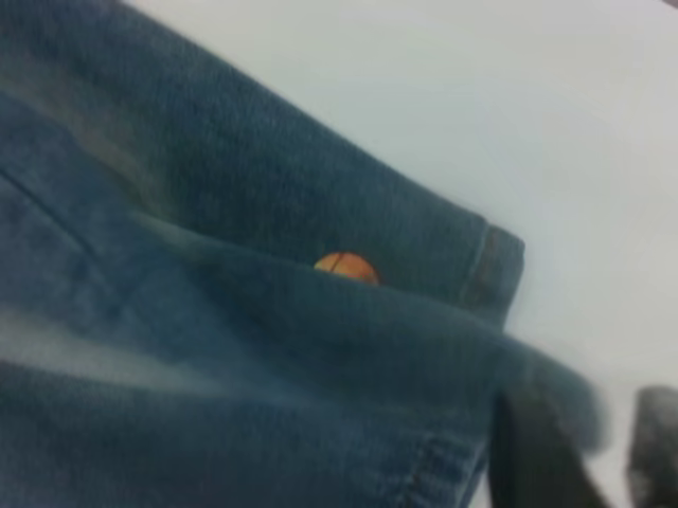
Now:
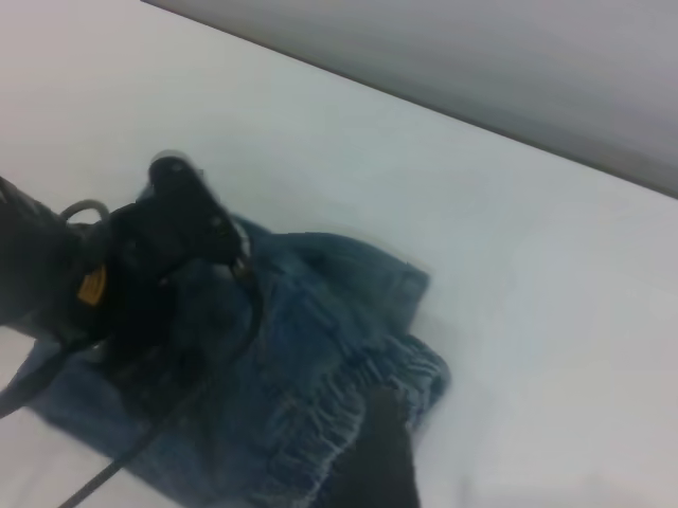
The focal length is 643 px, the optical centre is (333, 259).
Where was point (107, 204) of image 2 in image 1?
out of view
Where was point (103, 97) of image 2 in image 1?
out of view
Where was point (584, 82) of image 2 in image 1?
out of view
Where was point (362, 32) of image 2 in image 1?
out of view
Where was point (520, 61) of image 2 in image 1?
out of view
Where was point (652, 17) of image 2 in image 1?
out of view
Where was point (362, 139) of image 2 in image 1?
out of view
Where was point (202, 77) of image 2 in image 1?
out of view
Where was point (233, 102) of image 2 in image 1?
out of view
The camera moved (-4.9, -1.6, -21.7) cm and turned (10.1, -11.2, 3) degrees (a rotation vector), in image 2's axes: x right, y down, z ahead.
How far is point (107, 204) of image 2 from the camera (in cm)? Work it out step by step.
In image 1: out of view, so can't triangulate
Estimated depth ≈ 56.4 cm
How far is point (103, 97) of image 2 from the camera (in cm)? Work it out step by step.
In image 1: out of view, so can't triangulate
Estimated depth ≈ 61.3 cm
